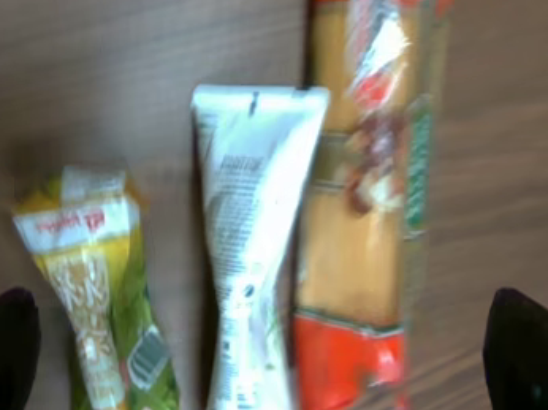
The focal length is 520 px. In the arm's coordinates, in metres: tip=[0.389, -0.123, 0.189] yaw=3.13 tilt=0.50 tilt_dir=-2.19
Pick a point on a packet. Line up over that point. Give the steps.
Packet: pixel (78, 206)
Spot straight below the gripper: (146, 178)
Error right in the picture ≈ -0.035 m
Error up in the picture ≈ -0.007 m
Picture right, in the arm's axes = (cos(yaw), sin(yaw)) = (cos(3.13), sin(3.13)) = (-1.000, 0.012)
Picture up, in the arm's axes = (-sin(yaw), cos(yaw)) = (-0.012, -1.000)
Move = error right × picture right + error up × picture up = -0.035 × (-1.000, 0.012) + (-0.007) × (-0.012, -1.000) = (0.035, 0.007) m
New position = tip + move = (0.389, -0.123) + (0.035, 0.007) = (0.424, -0.116) m
Distance to move = √(0.035² + 0.007²) = 0.036 m
Lined up before the move (within 0.02 m)? 0.036 ≥ 0.02, so no
